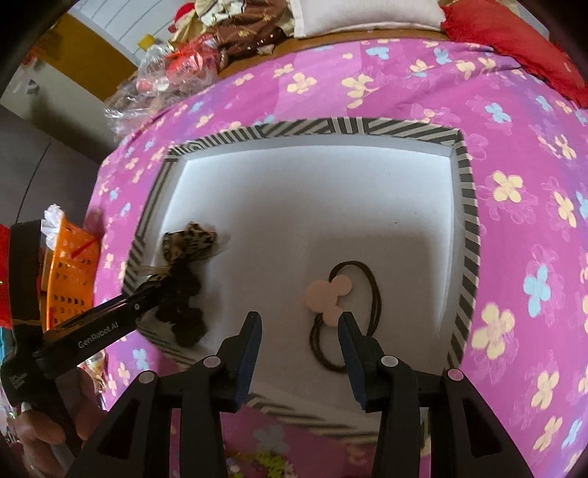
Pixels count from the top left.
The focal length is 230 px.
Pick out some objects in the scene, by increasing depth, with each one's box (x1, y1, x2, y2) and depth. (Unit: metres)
- black hair tie: [309, 261, 381, 373]; 0.159 m
- brown patterned cloth: [140, 222, 216, 347]; 0.181 m

